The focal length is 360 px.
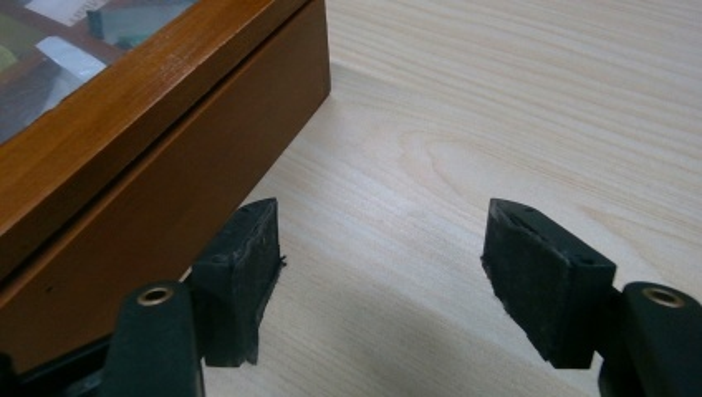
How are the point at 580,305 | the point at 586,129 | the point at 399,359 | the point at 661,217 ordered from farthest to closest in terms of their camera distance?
1. the point at 586,129
2. the point at 661,217
3. the point at 399,359
4. the point at 580,305

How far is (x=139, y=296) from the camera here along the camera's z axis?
6.2 centimetres

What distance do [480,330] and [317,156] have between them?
9.7 centimetres

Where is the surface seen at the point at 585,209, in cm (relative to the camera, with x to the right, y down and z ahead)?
(9.8, 0.5, 14.9)

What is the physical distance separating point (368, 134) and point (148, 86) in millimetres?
97

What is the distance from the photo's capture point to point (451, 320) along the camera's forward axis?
0.127 m

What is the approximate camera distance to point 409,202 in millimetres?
152

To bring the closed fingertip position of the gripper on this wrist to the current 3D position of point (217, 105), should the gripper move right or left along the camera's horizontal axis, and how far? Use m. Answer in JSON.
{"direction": "left", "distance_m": 0.051}

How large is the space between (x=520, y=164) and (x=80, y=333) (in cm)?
17.4

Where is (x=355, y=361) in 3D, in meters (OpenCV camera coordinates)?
(0.002, 0.055, 0.120)

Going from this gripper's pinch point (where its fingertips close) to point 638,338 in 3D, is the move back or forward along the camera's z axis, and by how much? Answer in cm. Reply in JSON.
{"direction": "back", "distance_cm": 5.6}

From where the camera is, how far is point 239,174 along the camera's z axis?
14.1cm

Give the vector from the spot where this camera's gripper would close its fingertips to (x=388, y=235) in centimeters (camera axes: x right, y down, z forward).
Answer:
(0.6, 0.9, 3.2)

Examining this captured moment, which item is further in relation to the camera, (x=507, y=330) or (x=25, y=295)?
(x=507, y=330)

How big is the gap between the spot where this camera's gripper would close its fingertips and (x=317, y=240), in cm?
3.9

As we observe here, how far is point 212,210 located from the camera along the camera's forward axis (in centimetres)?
13.6

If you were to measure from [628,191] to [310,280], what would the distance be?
5.50 inches

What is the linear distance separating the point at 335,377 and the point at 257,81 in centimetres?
10.5

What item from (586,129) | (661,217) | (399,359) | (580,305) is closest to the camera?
(580,305)

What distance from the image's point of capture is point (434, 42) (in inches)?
8.11

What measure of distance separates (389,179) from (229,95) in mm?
74

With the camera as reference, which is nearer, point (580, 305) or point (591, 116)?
point (580, 305)

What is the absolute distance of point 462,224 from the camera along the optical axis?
0.480ft

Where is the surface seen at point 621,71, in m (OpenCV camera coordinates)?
(0.146, -0.068, 0.192)

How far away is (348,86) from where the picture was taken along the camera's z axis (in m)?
0.188

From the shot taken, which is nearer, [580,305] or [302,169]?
[580,305]

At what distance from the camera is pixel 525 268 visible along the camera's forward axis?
8.0 cm
